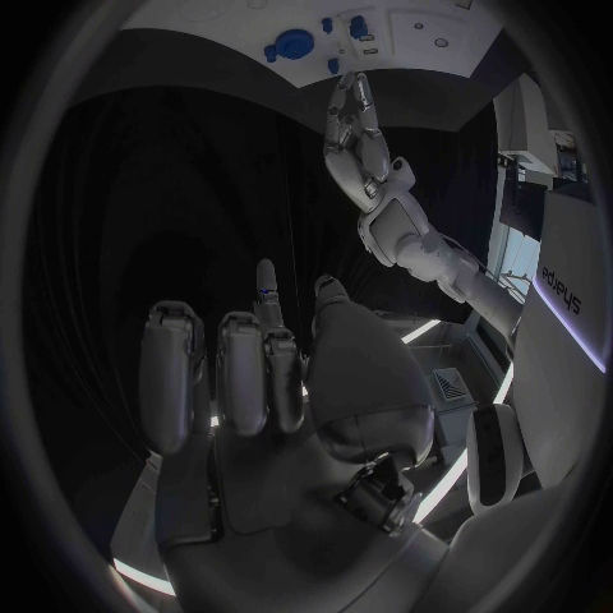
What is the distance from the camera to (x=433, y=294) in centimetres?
114.2

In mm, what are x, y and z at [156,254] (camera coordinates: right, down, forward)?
(-646, -182, 575)

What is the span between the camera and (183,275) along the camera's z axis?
0.687m

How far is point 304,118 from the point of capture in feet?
1.512

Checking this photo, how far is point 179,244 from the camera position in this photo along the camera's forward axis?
2.032 feet

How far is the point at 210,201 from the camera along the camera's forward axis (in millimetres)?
618

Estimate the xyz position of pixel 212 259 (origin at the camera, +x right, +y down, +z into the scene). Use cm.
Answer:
(-42.8, -17.6, 73.3)

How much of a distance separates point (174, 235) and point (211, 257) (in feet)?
0.635

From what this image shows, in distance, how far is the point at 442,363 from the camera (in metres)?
2.324

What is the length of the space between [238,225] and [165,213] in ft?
1.095

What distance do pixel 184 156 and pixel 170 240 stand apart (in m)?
0.291

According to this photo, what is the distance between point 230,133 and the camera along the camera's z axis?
530mm

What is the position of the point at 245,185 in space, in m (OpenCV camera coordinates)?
(-0.256, -0.433, 0.670)

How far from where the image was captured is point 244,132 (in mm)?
552

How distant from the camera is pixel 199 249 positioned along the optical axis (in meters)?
0.681
